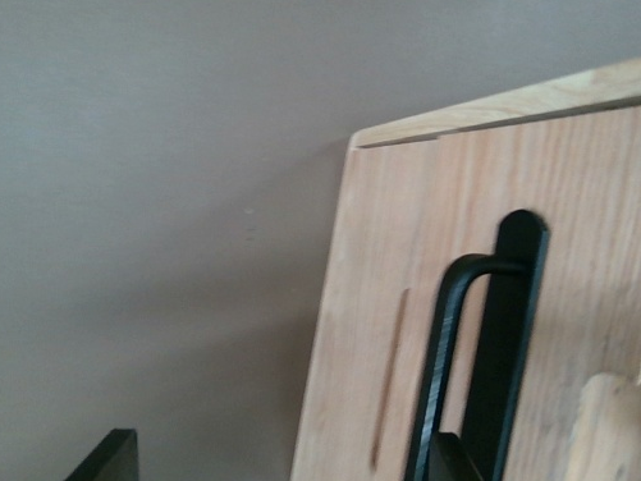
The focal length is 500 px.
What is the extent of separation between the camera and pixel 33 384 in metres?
0.380

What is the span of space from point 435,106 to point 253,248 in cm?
21.2

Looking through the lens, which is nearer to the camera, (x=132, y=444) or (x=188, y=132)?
(x=132, y=444)

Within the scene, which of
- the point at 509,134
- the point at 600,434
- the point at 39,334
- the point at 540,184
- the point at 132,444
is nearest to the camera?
the point at 132,444

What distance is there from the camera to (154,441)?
416 millimetres

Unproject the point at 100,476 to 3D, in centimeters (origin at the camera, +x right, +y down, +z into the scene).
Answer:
(-5.5, 5.9, 12.0)

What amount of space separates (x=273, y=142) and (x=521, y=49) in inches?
10.30

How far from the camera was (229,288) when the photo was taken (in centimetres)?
42.2

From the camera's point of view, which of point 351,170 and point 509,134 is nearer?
point 509,134

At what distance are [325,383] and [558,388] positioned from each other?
0.262m

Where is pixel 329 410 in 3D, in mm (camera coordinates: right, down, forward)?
(7, 136, 395)

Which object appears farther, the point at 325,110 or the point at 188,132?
the point at 325,110

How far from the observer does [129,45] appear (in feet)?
1.225

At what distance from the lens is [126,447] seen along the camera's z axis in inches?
5.36

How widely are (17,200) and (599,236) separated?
37.2 centimetres

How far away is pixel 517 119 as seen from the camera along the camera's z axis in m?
0.223

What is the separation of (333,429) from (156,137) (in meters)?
0.266

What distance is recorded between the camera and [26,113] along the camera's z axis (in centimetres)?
35.6

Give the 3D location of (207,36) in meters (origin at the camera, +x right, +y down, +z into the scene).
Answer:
(-0.088, -0.160, 0.391)

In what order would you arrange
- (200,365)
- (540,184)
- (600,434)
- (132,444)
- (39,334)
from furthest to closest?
(200,365) > (39,334) > (540,184) > (600,434) > (132,444)

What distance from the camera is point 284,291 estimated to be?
0.438 meters

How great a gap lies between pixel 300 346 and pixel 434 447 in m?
0.323

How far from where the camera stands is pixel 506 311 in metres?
0.192
